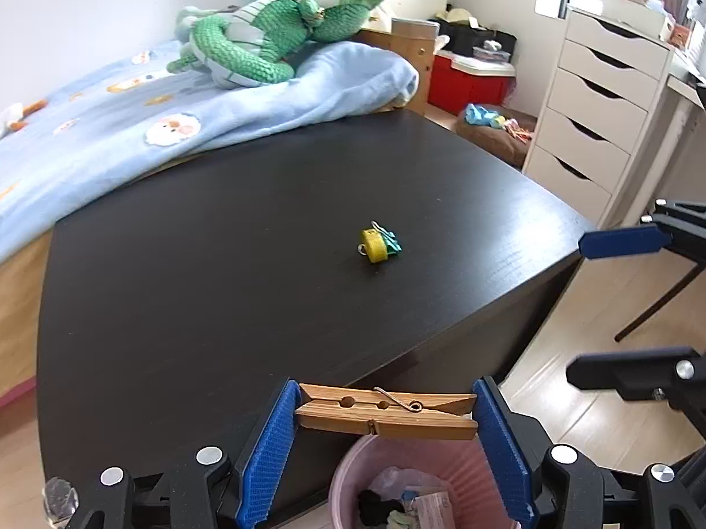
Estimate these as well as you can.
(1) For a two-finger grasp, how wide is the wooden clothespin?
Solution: About 1.5 centimetres across.
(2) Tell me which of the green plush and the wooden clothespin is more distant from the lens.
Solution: It would be the green plush.
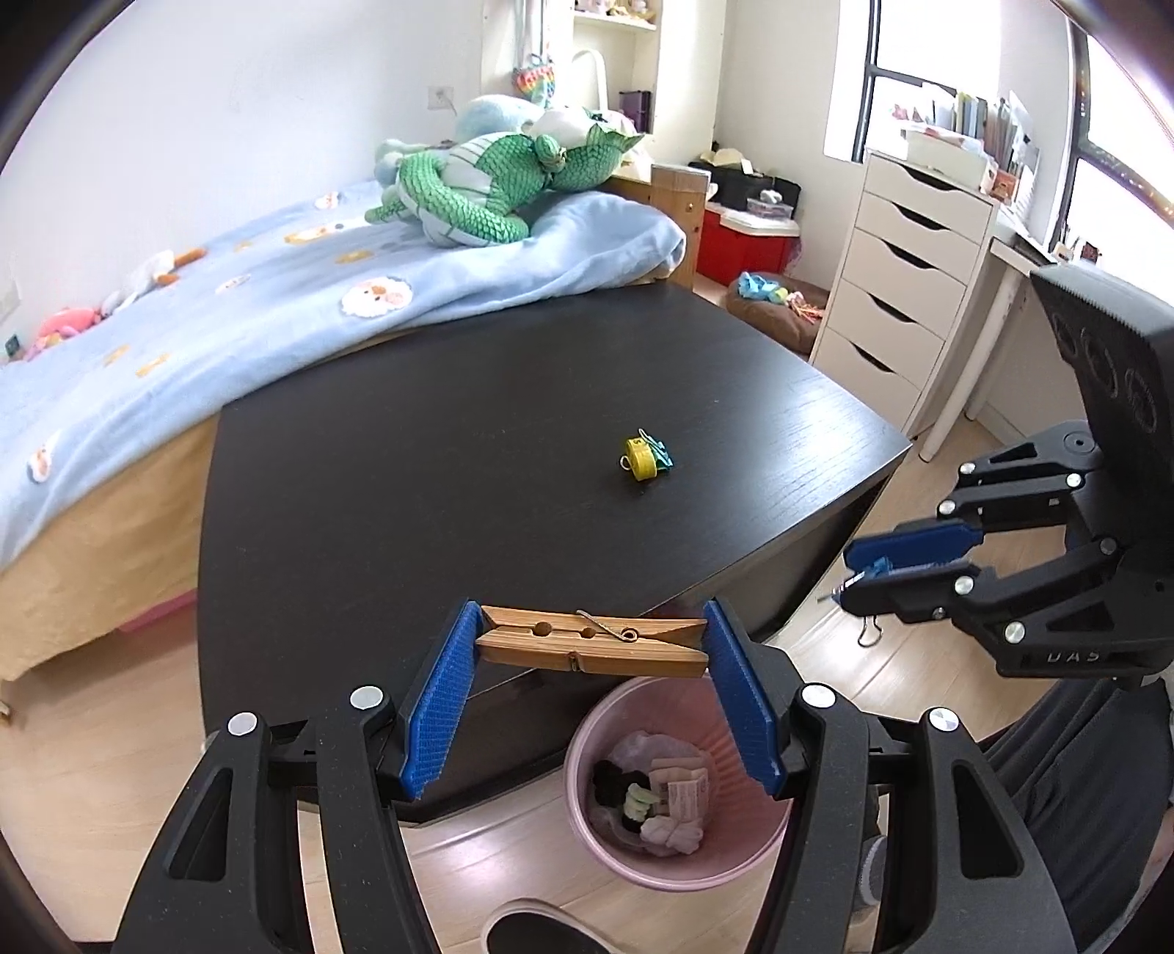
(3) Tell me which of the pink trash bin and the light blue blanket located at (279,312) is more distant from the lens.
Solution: It would be the light blue blanket.
